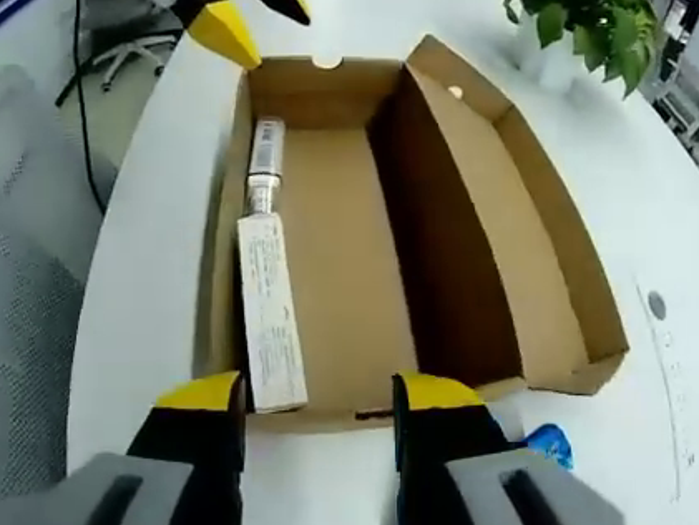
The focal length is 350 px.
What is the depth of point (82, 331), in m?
0.223
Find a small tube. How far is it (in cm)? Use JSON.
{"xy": [264, 147], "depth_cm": 30.6}
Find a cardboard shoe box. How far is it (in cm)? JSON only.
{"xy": [349, 255], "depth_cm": 27.9}
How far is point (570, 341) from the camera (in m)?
0.206
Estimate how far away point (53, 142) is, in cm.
25.2
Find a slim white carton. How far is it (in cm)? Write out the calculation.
Location: (269, 309)
Opposite edges: (244, 316), (293, 309)
Apparent span = sqrt((293 - 244)**2 + (316 - 309)**2) = 49 px
Real span ~ 2.7 cm
Depth = focal length * real span / apparent span = 350 * 2.7 / 49 = 19.3 cm
